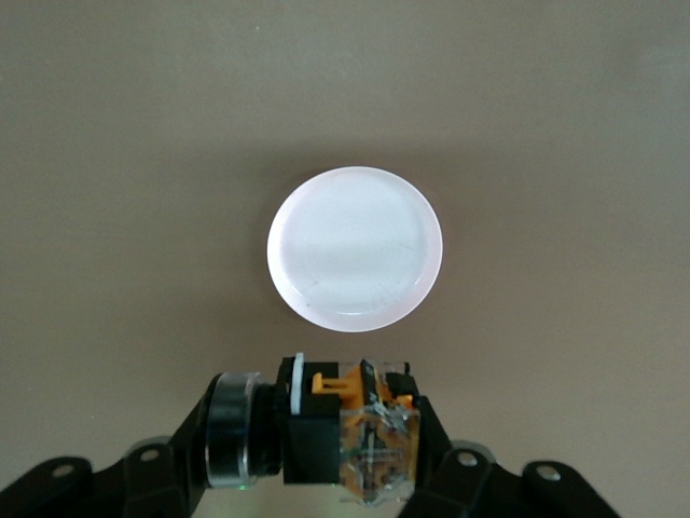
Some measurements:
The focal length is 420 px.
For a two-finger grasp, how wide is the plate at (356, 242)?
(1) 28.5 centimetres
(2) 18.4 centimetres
2
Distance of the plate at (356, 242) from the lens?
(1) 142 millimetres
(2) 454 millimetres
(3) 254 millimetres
2
